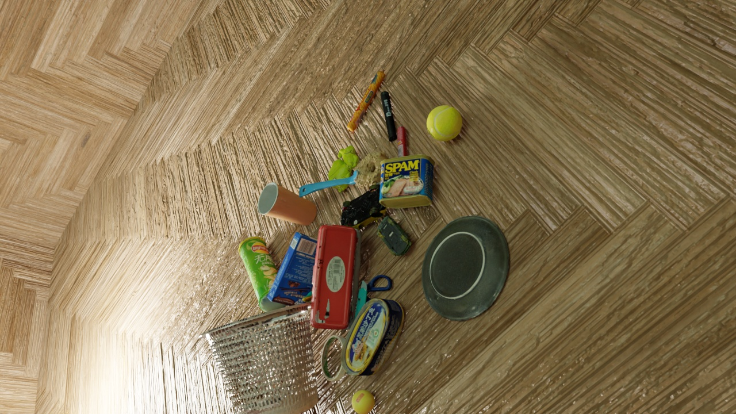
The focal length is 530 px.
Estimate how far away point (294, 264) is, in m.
1.135
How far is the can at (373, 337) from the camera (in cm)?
93.7
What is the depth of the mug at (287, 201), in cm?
122.8
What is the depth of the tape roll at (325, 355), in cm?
101.9
